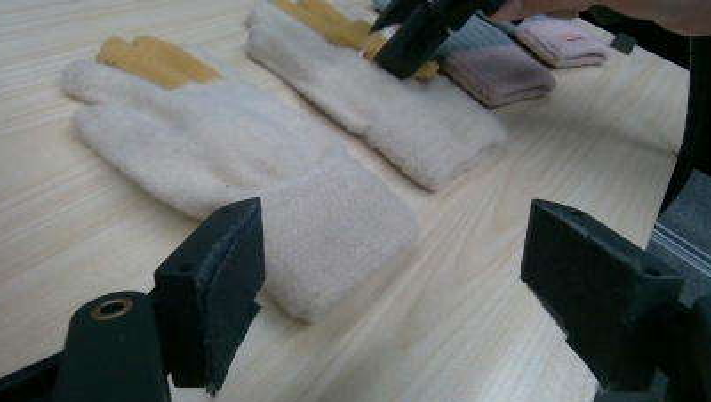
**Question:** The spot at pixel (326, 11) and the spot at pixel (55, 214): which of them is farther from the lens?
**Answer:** spot at pixel (326, 11)

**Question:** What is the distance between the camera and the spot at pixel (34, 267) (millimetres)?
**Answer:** 144

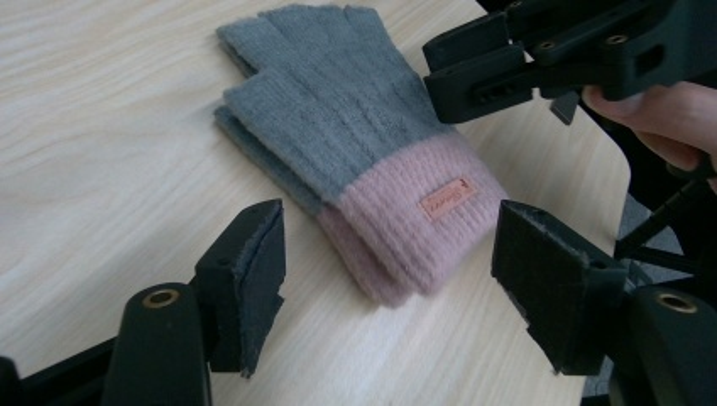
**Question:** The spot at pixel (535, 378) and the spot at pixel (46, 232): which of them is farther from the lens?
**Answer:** spot at pixel (535, 378)

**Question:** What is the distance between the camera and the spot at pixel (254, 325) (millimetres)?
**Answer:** 78

